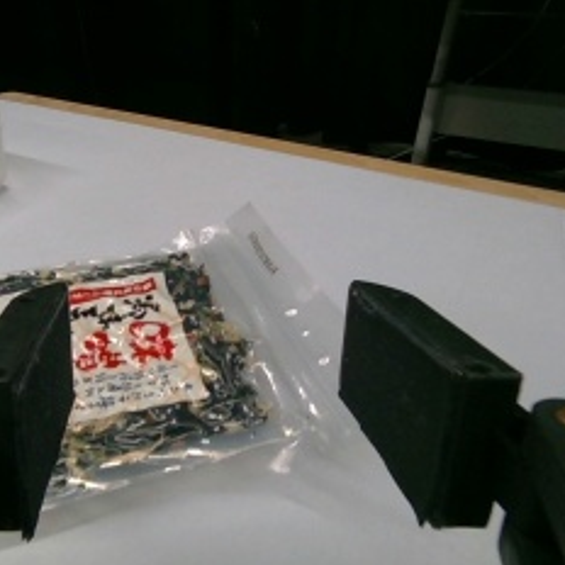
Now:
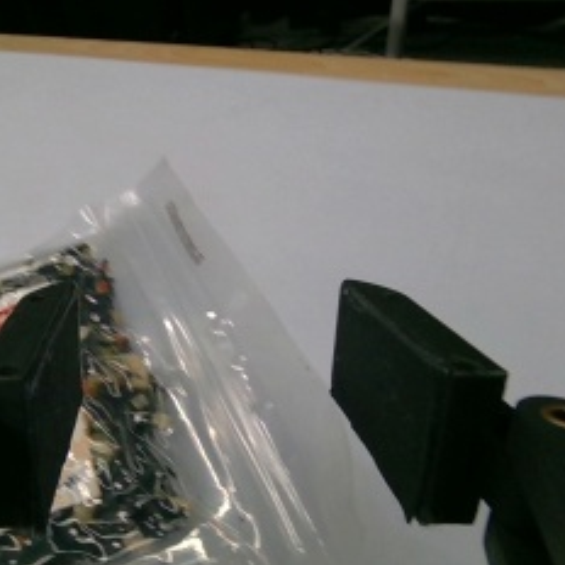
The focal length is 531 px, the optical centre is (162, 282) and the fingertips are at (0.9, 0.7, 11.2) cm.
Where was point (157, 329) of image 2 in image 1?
[242, 310]
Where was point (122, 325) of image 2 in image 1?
[217, 304]
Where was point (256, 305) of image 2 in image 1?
[320, 301]
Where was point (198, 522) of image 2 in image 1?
[275, 419]
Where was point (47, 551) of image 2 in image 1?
[171, 424]
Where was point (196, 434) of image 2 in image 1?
[273, 371]
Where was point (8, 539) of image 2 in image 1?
[143, 414]
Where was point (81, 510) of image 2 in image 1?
[195, 403]
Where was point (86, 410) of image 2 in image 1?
[196, 349]
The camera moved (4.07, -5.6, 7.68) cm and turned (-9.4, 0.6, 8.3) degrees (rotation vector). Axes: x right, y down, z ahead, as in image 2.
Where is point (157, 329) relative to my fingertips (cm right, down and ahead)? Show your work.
In image 1: (242, 310)
Lens distortion: small
With the camera's turn undone = (242, 310) rotated by (9.4, -0.6, -8.3) degrees = (234, 211)
Disparity in y = 211 - 329 = -118 px
Pixels from centre = 211 - 282 = -71 px
Depth = (focal length * move down - pixels from centre * move ahead) / disparity = (531 * (-5.6) - (-71) * 7.68) / (-118) = (-2973.6 - (-545.28)) / (-118) = -2428.32 / (-118) = 20.6 cm
Right of the camera = (x - centre x) * depth / focal length = (157 - 162) * 20.6 / 531 = -0.2 cm
Down from the camera = (y - centre y) * depth / focal length = (329 - 282) * 20.6 / 531 = 1.8 cm
Offset = (right, down, depth) - fingertips = (-0.2, 1.8, 20.6) - (0.9, 0.7, 11.2) = (-1.1, 1.1, 9.4) cm
Between the fingers? no
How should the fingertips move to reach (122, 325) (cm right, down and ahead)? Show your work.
In image 1: (217, 304)
Lens distortion: small
With the camera's turn undone = (217, 304) rotated by (9.4, -0.6, -8.3) degrees = (208, 209)
Disparity in y = 209 - 325 = -116 px
Pixels from centre = 209 - 282 = -73 px
Depth = (focal length * move down - pixels from centre * move ahead) / disparity = (531 * (-5.6) - (-73) * 7.68) / (-116) = (-2973.6 - (-560.64)) / (-116) = -2412.96 / (-116) = 20.8 cm
Right of the camera = (x - centre x) * depth / focal length = (122 - 162) * 20.8 / 531 = -1.6 cm
Down from the camera = (y - centre y) * depth / focal length = (325 - 282) * 20.8 / 531 = 1.7 cm
Offset = (right, down, depth) - fingertips = (-1.6, 1.7, 20.8) - (0.9, 0.7, 11.2) = (-2.5, 1.0, 9.6) cm
Between the fingers? no
